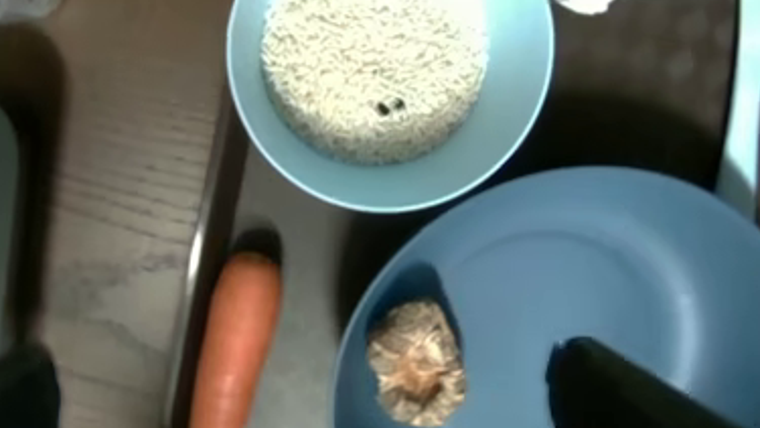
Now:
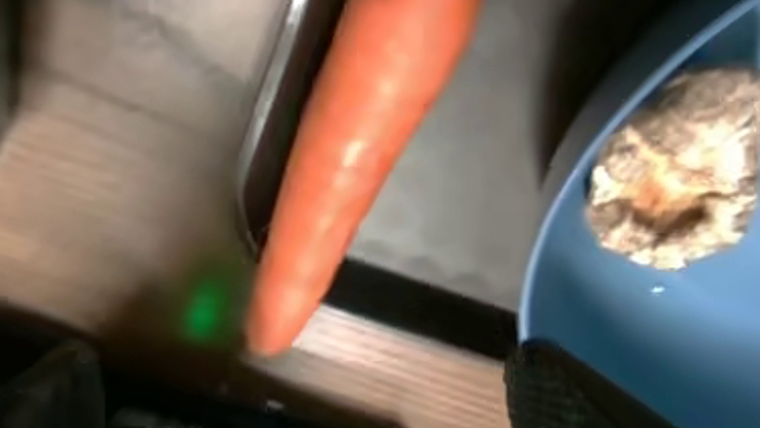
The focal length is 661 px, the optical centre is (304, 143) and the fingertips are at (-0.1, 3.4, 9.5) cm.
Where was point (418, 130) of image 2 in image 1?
[264, 365]
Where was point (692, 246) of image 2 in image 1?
[438, 408]
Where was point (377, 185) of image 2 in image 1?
[247, 403]
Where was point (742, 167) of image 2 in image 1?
[443, 354]
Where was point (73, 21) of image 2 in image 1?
[56, 331]
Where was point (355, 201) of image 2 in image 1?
[231, 414]
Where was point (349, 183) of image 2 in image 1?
[229, 405]
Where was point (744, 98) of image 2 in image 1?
[426, 316]
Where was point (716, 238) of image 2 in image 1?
[449, 400]
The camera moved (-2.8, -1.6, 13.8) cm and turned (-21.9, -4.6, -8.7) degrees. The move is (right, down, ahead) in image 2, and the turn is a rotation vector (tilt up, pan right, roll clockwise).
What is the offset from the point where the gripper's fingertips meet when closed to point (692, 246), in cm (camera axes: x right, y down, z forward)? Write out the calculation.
Same point in image 1: (438, 408)
Lens distortion: small
With the camera's turn undone = (438, 408) rotated by (21.9, 4.6, 8.7) degrees = (461, 165)
Disparity in x = 461 - 692 = -231 px
Pixels from centre = 461 - 304 = 157 px
Depth = (focal length * move right - pixels from centre * move ahead) / disparity = (661 * (-2.8) - 157 * 13.8) / (-231) = (-1850.8 - 2166.6) / (-231) = -4017.4 / (-231) = 17.4 cm
Right of the camera = (x - centre x) * depth / focal length = (692 - 304) * 17.4 / 661 = 10.2 cm
Down from the camera = (y - centre y) * depth / focal length = (246 - 143) * 17.4 / 661 = 2.7 cm
Offset = (right, down, depth) - fingertips = (10.2, 2.7, 17.4) - (-0.1, 3.4, 9.5) = (10.3, -0.7, 7.9) cm
Between the fingers? no
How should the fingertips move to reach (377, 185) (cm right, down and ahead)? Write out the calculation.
Same point in image 1: (247, 403)
Lens distortion: small
With the camera's turn undone = (247, 403) rotated by (21.9, 4.6, 8.7) degrees = (285, 132)
Disparity in x = 285 - 377 = -92 px
Pixels from centre = 285 - 304 = -19 px
Depth = (focal length * move right - pixels from centre * move ahead) / disparity = (661 * (-2.8) - (-19) * 13.8) / (-92) = (-1850.8 - (-262.2)) / (-92) = -1588.6 / (-92) = 17.3 cm
Right of the camera = (x - centre x) * depth / focal length = (377 - 304) * 17.3 / 661 = 1.9 cm
Down from the camera = (y - centre y) * depth / focal length = (185 - 143) * 17.3 / 661 = 1.1 cm
Offset = (right, down, depth) - fingertips = (1.9, 1.1, 17.3) - (-0.1, 3.4, 9.5) = (2.0, -2.3, 7.8) cm
Between the fingers? no
